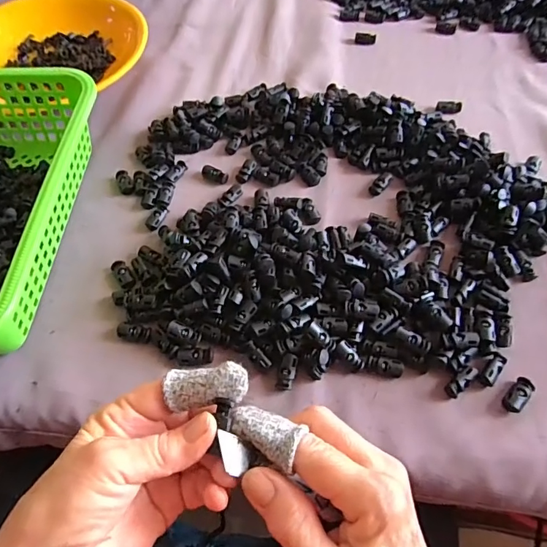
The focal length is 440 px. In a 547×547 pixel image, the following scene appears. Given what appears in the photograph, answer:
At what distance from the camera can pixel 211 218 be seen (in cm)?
41.2

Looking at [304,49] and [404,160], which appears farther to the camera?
[304,49]

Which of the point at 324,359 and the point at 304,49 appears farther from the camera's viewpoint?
the point at 304,49

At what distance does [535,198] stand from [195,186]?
0.320 meters

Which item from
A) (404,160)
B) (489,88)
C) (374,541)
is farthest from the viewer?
(489,88)

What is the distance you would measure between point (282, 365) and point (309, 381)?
2.6 cm

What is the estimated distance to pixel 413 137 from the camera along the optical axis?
0.455m

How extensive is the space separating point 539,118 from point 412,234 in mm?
231

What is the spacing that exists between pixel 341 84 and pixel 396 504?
46.7 cm

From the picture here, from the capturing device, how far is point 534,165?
455 millimetres

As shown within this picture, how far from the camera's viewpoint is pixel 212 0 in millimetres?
641

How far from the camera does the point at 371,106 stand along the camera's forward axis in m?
0.468

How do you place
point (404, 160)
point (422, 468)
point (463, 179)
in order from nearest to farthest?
point (422, 468), point (463, 179), point (404, 160)

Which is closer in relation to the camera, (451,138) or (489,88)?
(451,138)

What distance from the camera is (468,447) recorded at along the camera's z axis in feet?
1.051

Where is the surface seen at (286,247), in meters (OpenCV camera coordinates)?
(0.010, -0.022, 0.373)

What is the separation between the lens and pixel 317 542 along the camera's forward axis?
19.9cm

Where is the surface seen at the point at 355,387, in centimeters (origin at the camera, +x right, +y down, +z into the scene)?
(6.4, 8.8, 34.6)

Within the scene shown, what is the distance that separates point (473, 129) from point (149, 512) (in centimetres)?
48.2

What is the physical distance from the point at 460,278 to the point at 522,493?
6.48 inches

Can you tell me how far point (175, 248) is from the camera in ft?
1.265

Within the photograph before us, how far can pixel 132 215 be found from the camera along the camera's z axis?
43.4 centimetres

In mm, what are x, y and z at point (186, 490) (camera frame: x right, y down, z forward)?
(-47, 117, 239)
